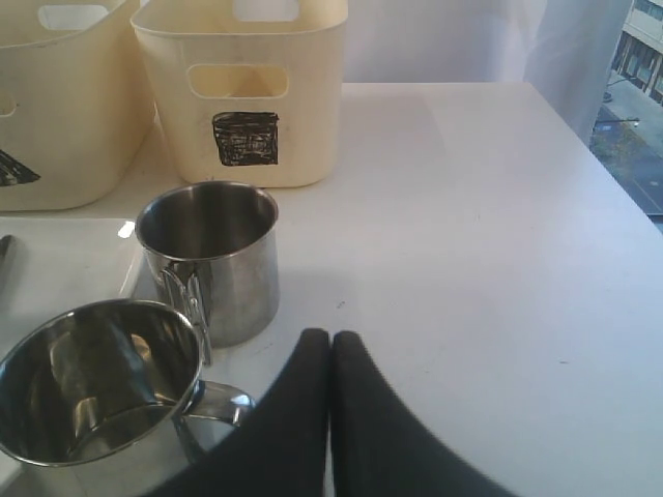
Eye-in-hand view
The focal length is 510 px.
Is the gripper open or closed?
It looks closed.
Depth to the point at <553, 284>, please.
about 39.6 cm
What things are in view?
Two metal mugs, two cream bins, a white tray and a dark gripper are on or above a white table.
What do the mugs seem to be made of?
Shiny metal, likely steel.
please estimate depth for the mugs at <92, 382>
about 29.1 cm
i need the depth for the point at <476, 93>
about 71.9 cm
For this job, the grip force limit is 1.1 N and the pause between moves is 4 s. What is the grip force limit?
The grip force limit is 1.1 N.
